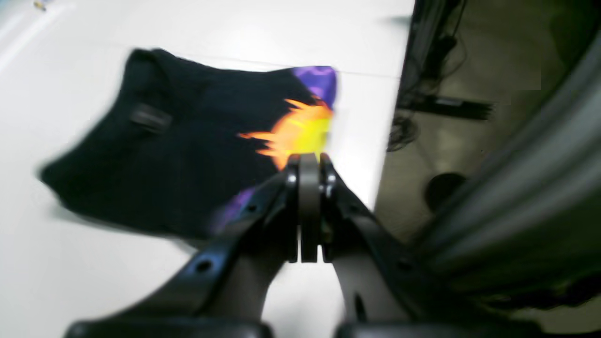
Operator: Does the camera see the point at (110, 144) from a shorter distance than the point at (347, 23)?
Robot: Yes
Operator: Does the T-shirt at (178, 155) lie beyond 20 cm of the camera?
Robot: Yes
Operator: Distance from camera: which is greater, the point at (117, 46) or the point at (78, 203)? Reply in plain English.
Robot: The point at (117, 46), it's more distant.
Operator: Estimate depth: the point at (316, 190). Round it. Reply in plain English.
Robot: About 10 cm from the camera.
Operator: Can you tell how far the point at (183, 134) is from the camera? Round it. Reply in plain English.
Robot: 24 cm from the camera.
